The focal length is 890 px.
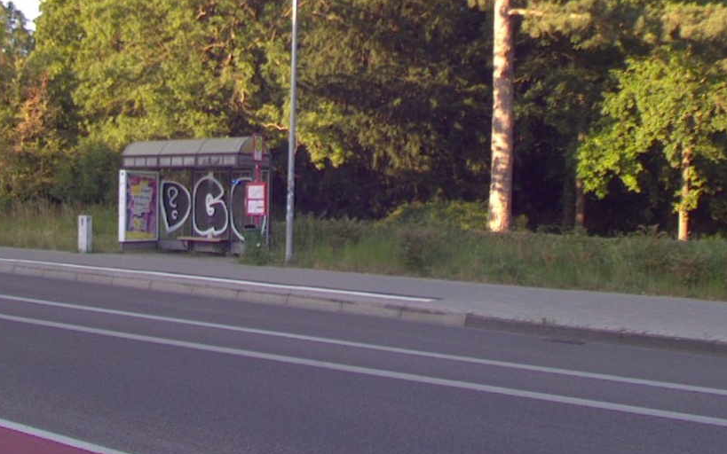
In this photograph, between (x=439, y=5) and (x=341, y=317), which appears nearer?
(x=341, y=317)

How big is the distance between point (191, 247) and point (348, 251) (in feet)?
18.8

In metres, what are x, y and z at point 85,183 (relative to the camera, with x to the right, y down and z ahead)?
(-11.46, -1.69, 35.40)

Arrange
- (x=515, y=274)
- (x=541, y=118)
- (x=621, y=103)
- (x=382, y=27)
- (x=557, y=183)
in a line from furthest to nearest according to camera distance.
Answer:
(x=557, y=183) > (x=541, y=118) > (x=382, y=27) > (x=621, y=103) > (x=515, y=274)

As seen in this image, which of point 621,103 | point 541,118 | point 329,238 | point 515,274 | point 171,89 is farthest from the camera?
point 541,118

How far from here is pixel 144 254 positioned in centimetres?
2374

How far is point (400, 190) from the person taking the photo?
45828mm

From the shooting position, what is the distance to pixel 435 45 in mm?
48710

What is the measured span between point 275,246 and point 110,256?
441cm

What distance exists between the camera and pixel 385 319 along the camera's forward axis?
12804 millimetres

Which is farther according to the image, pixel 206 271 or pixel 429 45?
pixel 429 45

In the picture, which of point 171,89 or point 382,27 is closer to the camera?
point 171,89

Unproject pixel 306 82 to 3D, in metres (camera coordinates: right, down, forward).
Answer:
(-3.01, -7.41, 46.39)

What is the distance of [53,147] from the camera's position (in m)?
35.0

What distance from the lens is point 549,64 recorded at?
48.8 m

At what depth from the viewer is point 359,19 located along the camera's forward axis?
44.9 meters

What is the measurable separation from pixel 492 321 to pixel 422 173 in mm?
33804

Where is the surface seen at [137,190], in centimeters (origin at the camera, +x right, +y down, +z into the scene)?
(-606, -93, 2319)

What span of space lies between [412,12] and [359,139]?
26.6 feet

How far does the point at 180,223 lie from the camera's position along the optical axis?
2329cm

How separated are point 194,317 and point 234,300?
2.46m

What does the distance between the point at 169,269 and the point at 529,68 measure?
35.4 m

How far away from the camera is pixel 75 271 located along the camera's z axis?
17.0 meters
